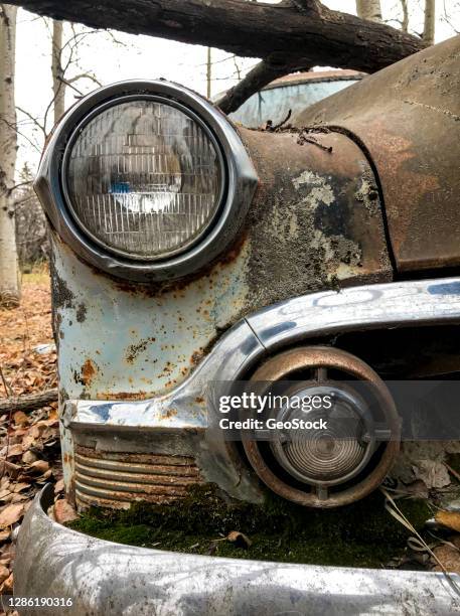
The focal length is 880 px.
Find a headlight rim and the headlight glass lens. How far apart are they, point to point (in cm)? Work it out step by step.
Headlight rim: pixel (207, 243), depth ≈ 95.5 cm
Headlight glass lens: pixel (144, 178), depth ≈ 95.6 cm
Offset in the image plane ≈ 9.8 cm
Depth offset = 95.6 - 95.5 = 0.1 cm
Total distance = √(offset in the image plane² + depth offset²) = √(9.8² + 0.1²) = 9.8 cm
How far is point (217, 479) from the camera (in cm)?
97.0
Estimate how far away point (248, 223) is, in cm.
98.3
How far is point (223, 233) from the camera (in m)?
0.956
